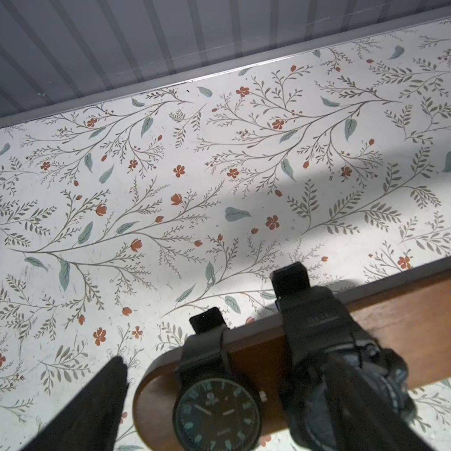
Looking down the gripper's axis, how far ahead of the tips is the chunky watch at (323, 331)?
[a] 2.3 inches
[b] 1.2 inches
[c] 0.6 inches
[c]

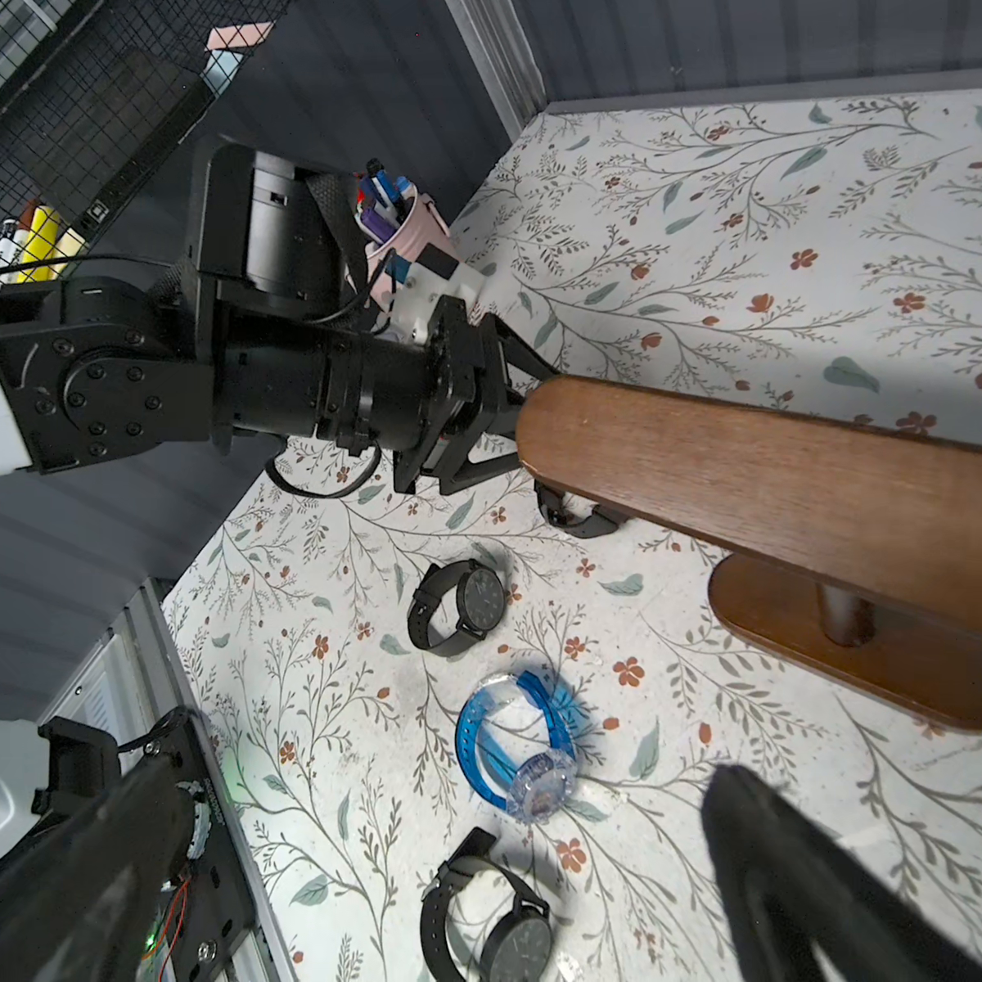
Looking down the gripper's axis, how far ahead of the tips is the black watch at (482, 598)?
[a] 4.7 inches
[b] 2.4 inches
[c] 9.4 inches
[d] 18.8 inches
[c]

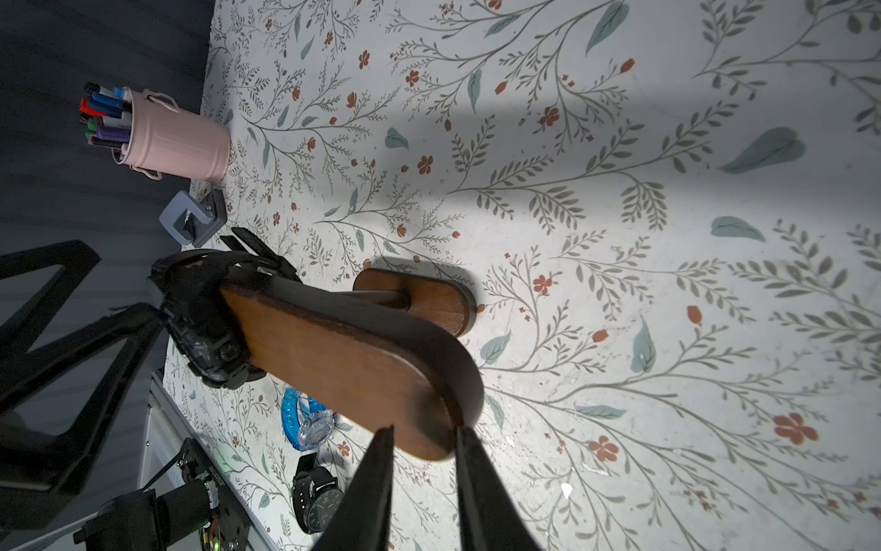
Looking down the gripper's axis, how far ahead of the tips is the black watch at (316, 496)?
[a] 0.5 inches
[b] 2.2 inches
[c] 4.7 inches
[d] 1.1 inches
[c]

